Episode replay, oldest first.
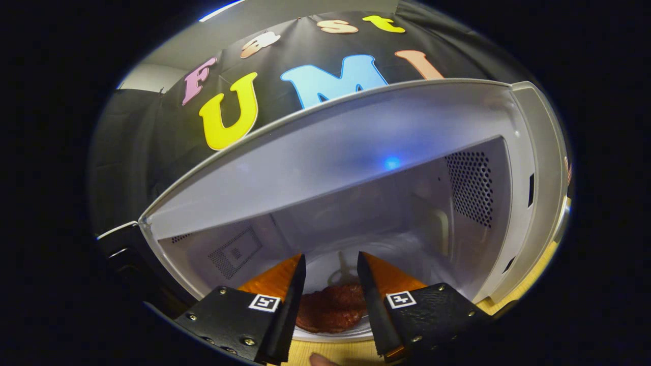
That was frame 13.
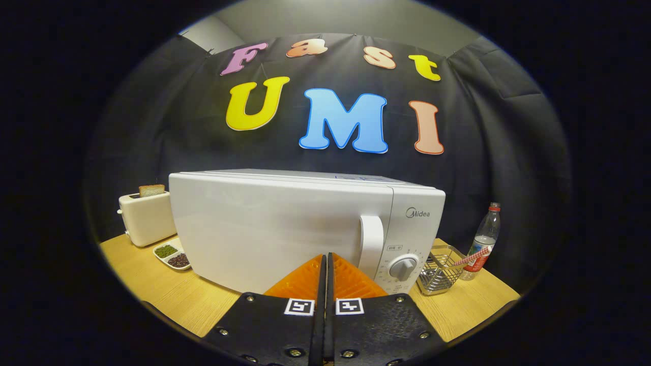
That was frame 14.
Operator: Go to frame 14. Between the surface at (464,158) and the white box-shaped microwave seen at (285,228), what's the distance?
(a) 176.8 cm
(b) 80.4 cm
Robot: b
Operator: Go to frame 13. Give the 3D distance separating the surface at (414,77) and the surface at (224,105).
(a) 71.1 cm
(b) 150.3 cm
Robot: a
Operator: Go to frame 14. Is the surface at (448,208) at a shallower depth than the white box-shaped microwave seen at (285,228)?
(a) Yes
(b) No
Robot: b
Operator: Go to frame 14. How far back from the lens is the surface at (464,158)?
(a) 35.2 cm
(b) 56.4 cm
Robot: b
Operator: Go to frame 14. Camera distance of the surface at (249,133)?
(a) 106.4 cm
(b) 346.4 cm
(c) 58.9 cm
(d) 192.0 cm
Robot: c
